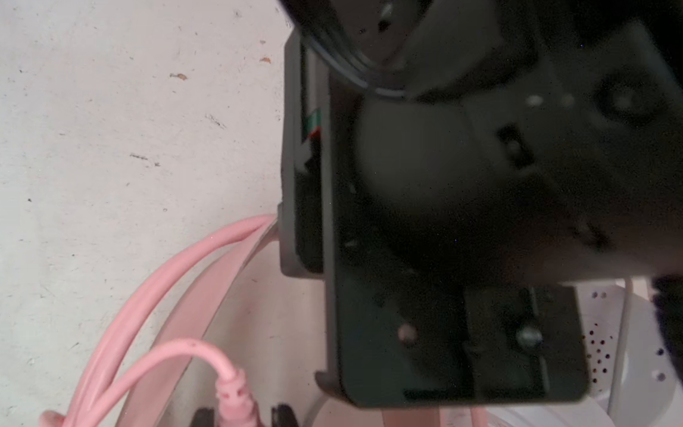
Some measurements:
[request] What distance is the point at (144, 13) from the camera at?
[reply] The camera is 22.7 cm from the point at (144, 13).
[request] Checking: how far is the point at (663, 307) from my camera right now?
[reply] 9.9 cm or so.
[request] How far does the camera sit from the point at (323, 81)?
[reply] Approximately 9.8 cm.
[request] Distance of the point at (293, 106) from the lens?
[reply] 11.2 cm from the camera.
[request] So how far is the point at (144, 13) from the point at (363, 164)?
[reply] Somewhere around 21.6 cm.
